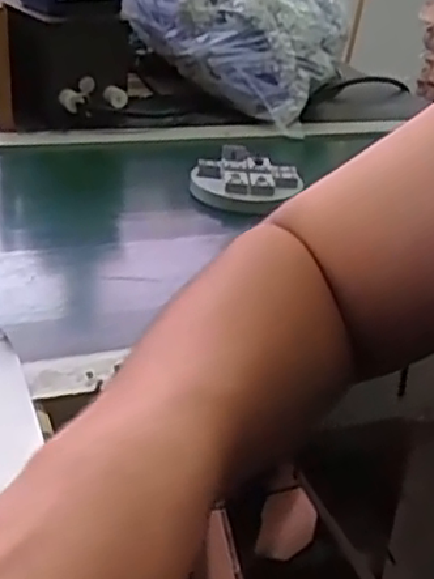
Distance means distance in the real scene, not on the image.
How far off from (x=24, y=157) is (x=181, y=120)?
0.197 meters

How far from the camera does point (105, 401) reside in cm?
27.1

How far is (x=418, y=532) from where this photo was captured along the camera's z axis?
26.03 inches

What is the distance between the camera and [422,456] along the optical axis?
66.7 centimetres

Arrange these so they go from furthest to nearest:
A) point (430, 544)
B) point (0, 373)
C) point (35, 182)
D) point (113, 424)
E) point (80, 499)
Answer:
1. point (35, 182)
2. point (430, 544)
3. point (0, 373)
4. point (113, 424)
5. point (80, 499)

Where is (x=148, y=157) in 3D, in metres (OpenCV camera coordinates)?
(-0.075, -0.144, 0.898)

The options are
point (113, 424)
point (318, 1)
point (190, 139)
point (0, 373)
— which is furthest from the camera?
point (318, 1)

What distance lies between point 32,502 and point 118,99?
0.766 m

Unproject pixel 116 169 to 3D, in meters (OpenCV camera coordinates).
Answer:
(-0.107, -0.129, 0.884)

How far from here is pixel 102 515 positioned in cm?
20.9

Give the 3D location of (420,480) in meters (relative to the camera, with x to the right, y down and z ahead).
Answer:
(0.163, 0.153, 0.666)

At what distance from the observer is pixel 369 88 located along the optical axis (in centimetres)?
118.3

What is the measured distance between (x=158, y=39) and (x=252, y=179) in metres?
0.342

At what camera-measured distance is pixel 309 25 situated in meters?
0.985

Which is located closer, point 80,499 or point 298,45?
point 80,499

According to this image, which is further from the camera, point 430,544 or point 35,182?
point 35,182

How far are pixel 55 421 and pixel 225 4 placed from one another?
2.212ft

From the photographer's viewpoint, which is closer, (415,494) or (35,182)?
(415,494)

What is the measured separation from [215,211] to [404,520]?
0.312 metres

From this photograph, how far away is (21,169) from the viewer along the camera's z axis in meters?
0.831

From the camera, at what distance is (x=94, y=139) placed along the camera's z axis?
34.77 inches

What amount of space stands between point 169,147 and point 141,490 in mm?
725

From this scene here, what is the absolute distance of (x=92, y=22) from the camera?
0.930m
